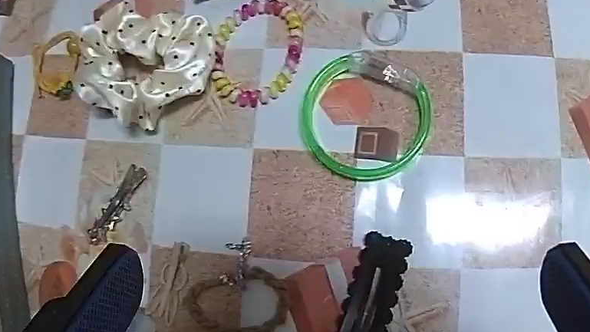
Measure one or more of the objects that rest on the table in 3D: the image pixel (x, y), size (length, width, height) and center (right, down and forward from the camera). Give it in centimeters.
- white satin scrunchie: [181, 48]; [8.5, 7.7, 4.6]; [-9.9, -6.1, 29.1] cm

